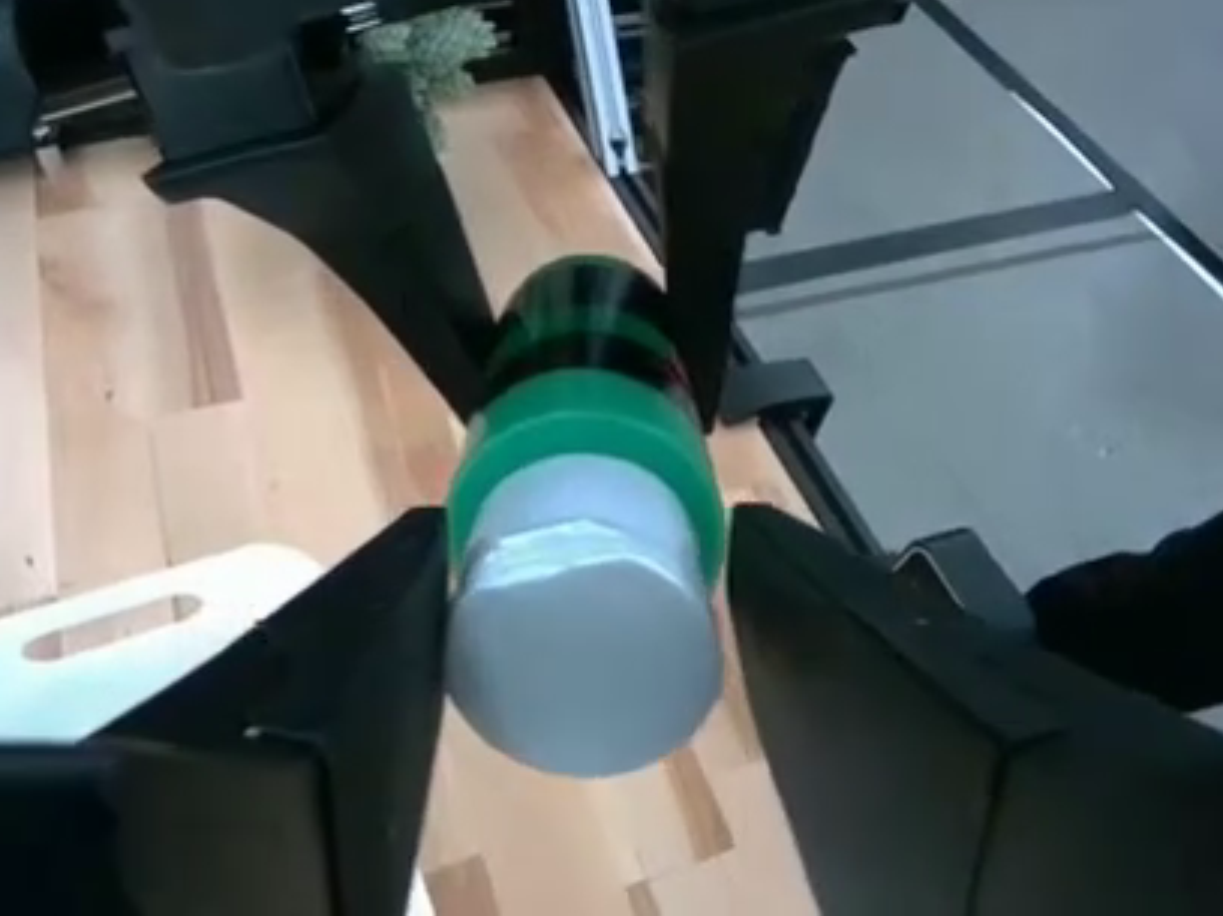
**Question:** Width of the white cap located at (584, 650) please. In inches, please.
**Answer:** 1.0 inches

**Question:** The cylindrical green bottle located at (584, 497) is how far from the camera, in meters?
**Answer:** 0.101 meters

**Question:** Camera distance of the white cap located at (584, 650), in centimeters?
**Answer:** 9.3 centimeters

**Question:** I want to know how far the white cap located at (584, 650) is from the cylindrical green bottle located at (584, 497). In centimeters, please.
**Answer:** 1.6 centimeters

